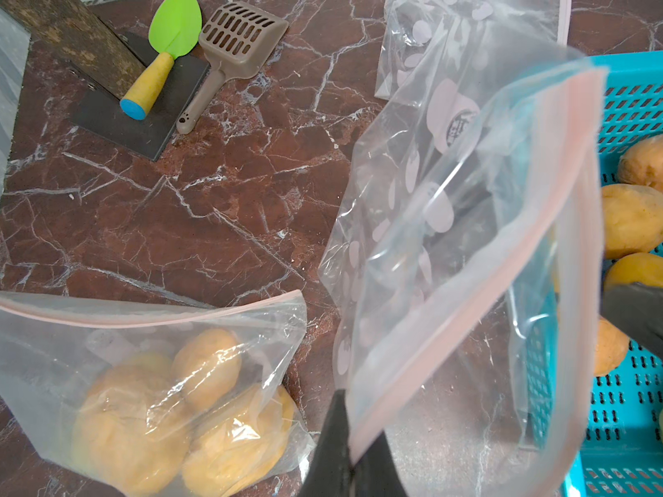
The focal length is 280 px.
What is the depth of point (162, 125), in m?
0.357
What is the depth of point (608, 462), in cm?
25.2
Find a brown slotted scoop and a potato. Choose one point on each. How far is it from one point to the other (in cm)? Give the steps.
Brown slotted scoop: pixel (243, 32), depth ≈ 35.3 cm
Potato: pixel (637, 209), depth ≈ 24.4 cm
Offset in the image plane ≈ 45.0 cm
Depth offset = 35.3 − 24.4 = 10.9 cm
Straight-line distance = √(offset in the image plane² + depth offset²) = √(45.0² + 10.9²) = 46.3 cm
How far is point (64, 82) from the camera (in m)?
0.387
